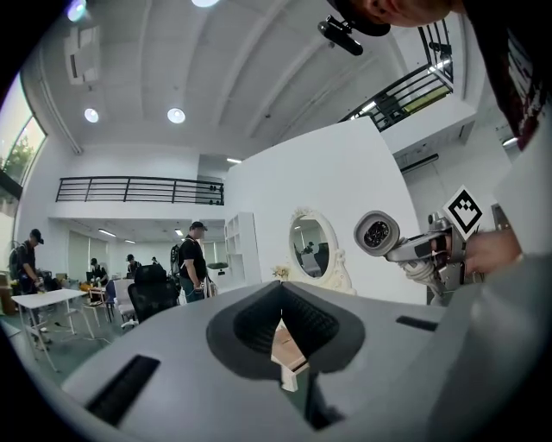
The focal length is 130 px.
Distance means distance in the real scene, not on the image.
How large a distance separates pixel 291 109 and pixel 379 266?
587.3 centimetres

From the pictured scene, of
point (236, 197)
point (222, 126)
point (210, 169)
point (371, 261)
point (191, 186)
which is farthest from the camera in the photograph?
point (210, 169)

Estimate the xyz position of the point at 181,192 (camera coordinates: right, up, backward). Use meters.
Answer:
(-2.939, 0.805, -3.442)

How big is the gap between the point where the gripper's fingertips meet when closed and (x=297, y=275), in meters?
1.206

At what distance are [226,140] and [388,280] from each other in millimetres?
6055

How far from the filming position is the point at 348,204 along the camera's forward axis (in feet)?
2.805

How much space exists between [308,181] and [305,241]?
550mm

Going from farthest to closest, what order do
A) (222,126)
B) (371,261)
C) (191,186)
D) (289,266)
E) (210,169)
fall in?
(210,169), (222,126), (191,186), (289,266), (371,261)

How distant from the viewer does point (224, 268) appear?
2.764 meters

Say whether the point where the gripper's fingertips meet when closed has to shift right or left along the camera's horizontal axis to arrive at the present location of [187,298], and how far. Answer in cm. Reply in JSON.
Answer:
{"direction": "left", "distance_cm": 126.0}

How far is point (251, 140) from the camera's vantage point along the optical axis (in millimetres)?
5338

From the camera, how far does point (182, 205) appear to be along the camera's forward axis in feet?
10.722

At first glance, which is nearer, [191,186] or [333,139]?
[333,139]

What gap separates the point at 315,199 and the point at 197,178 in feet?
18.672

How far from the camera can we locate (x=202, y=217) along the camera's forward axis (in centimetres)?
349.5

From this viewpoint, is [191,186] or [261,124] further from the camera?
[261,124]

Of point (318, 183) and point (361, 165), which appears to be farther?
point (318, 183)

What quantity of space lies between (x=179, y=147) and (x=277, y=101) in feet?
12.852

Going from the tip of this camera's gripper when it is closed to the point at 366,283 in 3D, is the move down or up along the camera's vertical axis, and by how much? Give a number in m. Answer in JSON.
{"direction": "down", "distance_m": 0.377}

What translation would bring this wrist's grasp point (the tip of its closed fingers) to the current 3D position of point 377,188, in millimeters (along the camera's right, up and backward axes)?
(618, 244, -577)

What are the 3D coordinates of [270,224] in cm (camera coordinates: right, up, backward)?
(-8.8, -7.5, -166.9)

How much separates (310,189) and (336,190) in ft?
0.860

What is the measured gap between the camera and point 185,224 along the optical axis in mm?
3675

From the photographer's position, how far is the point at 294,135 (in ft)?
18.052

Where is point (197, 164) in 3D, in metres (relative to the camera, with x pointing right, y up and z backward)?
(-2.881, 1.968, -4.055)

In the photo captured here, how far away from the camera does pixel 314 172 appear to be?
3.635ft

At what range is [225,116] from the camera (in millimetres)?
4065
